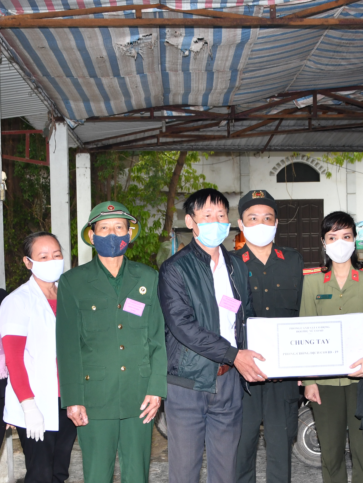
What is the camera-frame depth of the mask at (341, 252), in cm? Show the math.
Opposite edges: (323, 247), (355, 247)
Actual span across the line of sight ≈ 15.5 cm
Span in pixels = 355 - 323 = 32 px
Focal length ≈ 820 px
Depth = focal length * actual span / span in pixels = 820 * 15.5 / 32 = 397.2 cm
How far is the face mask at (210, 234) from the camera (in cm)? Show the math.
Opposite edges: (197, 235), (228, 235)
Actual span across the line of sight ≈ 14.2 cm
Span in pixels = 228 - 197 = 31 px
Depth = focal length * actual span / span in pixels = 820 * 14.2 / 31 = 375.6 cm
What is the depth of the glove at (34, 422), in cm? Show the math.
Opposite edges: (30, 398), (37, 440)
Actual span across the line of sight ≈ 19.4 cm
Span in pixels = sqrt((37 - 30)^2 + (440 - 398)^2) = 43 px
Depth = focal length * actual span / span in pixels = 820 * 19.4 / 43 = 370.0 cm
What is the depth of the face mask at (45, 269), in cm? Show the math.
Opposite edges: (30, 269), (63, 269)
Actual span across the line of sight ≈ 15.1 cm
Span in pixels = 63 - 30 = 33 px
Depth = focal length * actual span / span in pixels = 820 * 15.1 / 33 = 375.2 cm
